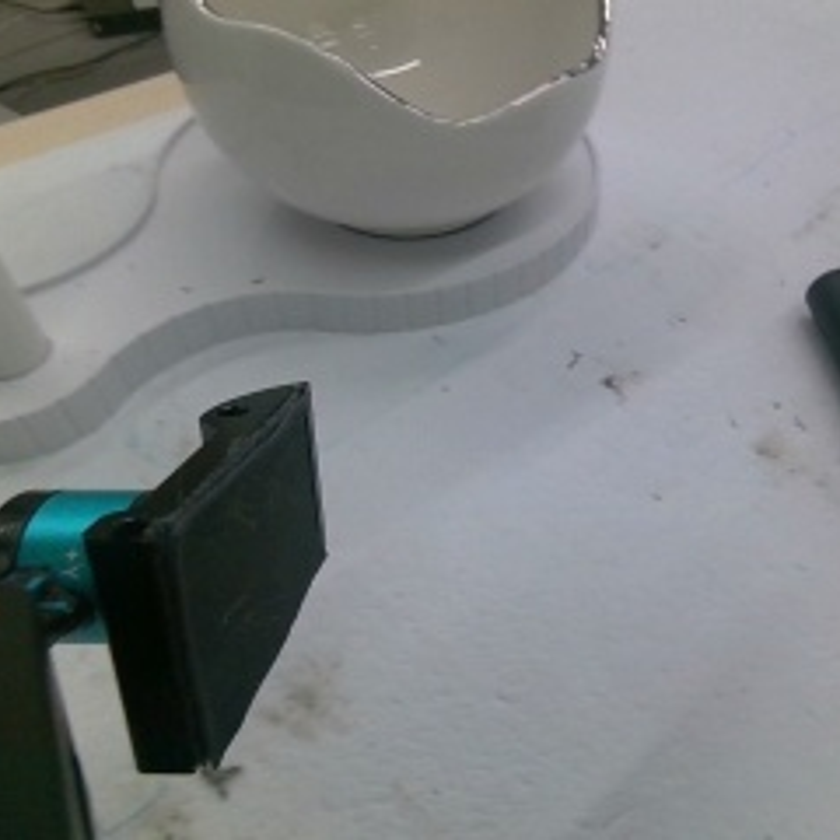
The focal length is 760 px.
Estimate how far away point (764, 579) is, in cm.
19.5
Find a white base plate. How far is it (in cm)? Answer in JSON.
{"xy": [232, 271], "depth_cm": 24.4}
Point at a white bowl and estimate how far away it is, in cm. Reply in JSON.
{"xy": [397, 110], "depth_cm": 19.9}
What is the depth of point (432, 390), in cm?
23.2
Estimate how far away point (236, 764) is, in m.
0.16
